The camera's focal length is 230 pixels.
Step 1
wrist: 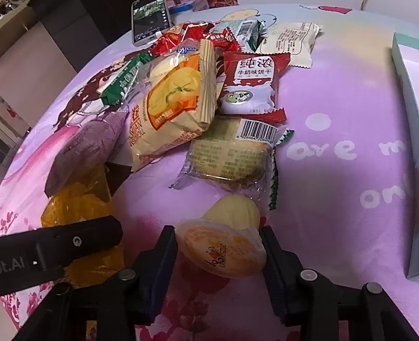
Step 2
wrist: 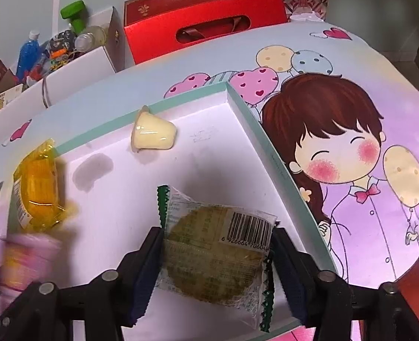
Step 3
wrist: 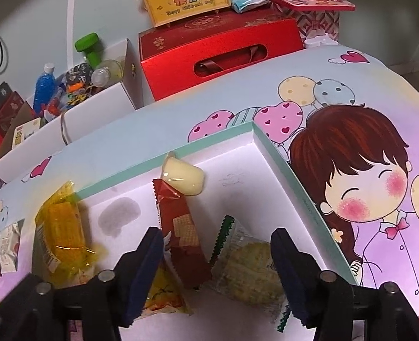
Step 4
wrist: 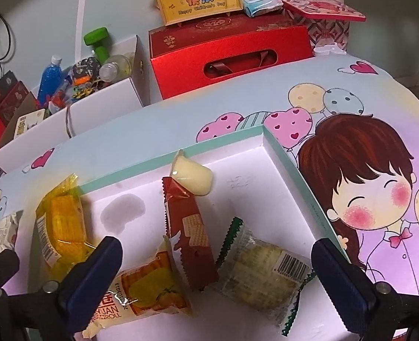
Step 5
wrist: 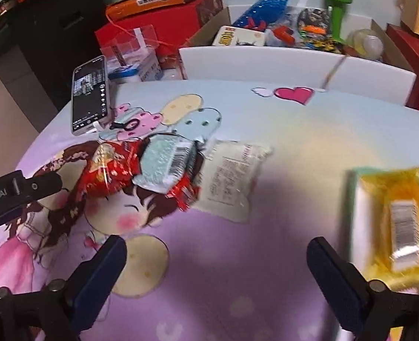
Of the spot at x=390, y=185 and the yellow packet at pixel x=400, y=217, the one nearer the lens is the yellow packet at pixel x=400, y=217.
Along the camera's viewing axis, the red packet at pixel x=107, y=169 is 8.9 inches out.
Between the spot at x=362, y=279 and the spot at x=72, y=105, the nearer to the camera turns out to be the spot at x=362, y=279.
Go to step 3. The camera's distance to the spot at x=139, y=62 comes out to 23.7 inches.
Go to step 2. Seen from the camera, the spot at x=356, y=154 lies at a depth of 7.4 inches.
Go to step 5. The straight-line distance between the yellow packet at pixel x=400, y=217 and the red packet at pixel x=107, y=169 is 10.7 inches.
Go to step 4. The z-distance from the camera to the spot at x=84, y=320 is 2.4 inches.
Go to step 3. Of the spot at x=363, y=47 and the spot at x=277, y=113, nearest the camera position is the spot at x=277, y=113.
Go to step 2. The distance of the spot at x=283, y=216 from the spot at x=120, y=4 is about 26.8 inches.
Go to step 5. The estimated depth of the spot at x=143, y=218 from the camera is 8.6 inches.
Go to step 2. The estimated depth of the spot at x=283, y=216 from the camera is 7.1 inches.
